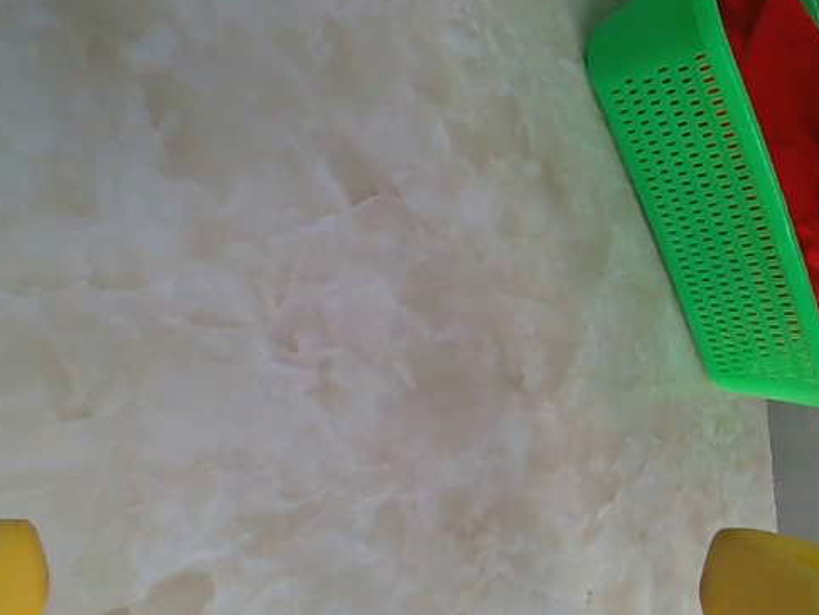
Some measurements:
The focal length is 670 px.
In the end effector frame, the vertical misalignment between the approach axis and the green basket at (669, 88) is 2 centimeters up.
